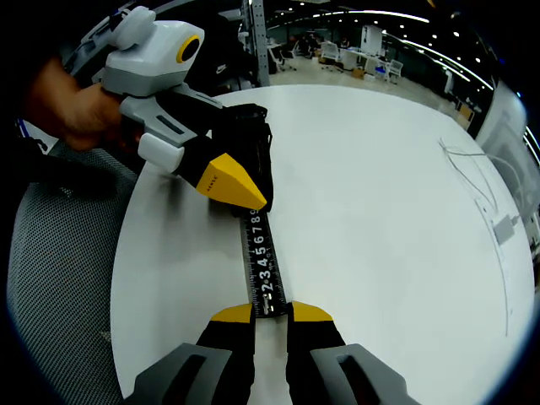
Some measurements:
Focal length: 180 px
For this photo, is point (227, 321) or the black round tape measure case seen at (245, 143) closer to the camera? For point (227, 321) versus the black round tape measure case seen at (245, 143), closer to the camera is point (227, 321).
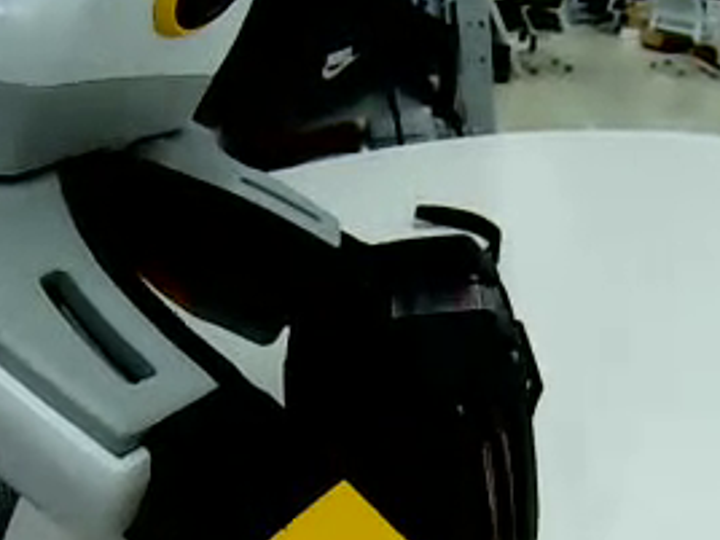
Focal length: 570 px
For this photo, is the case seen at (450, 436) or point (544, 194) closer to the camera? For the case seen at (450, 436) versus point (544, 194), closer to the camera is the case seen at (450, 436).
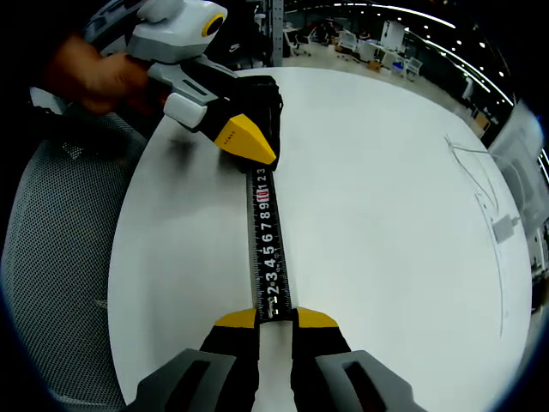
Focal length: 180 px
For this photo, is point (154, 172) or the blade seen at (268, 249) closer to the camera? For point (154, 172) versus the blade seen at (268, 249), closer to the camera is the blade seen at (268, 249).
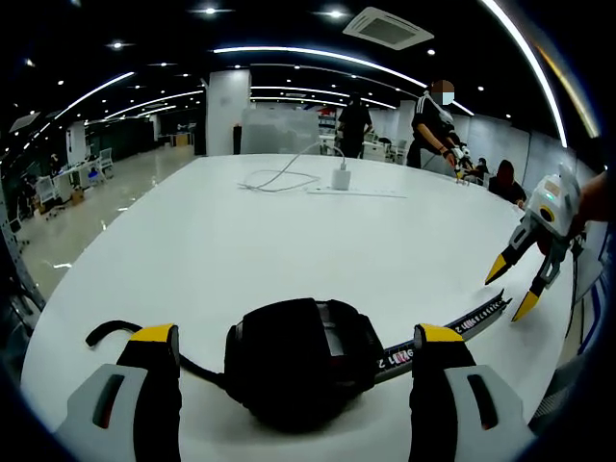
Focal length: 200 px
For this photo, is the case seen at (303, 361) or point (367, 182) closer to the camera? For the case seen at (303, 361) versus point (367, 182), closer to the camera is the case seen at (303, 361).
